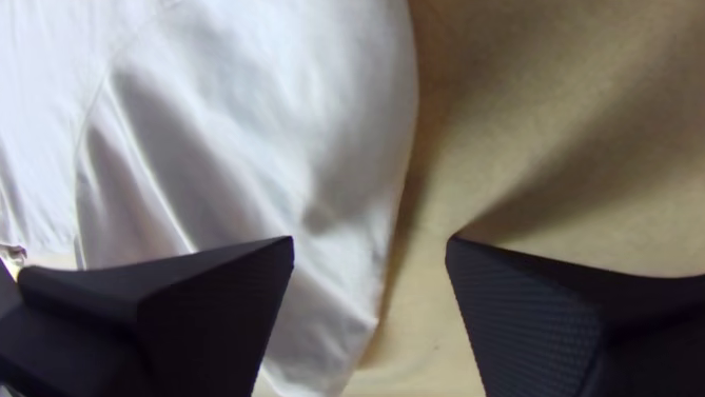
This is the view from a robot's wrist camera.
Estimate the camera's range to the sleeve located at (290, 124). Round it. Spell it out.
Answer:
four inches
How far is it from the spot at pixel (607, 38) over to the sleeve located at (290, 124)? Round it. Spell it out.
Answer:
four inches
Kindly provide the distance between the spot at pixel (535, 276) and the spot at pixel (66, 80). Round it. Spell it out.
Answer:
eight inches
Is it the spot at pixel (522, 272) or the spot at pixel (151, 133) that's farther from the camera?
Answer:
the spot at pixel (151, 133)
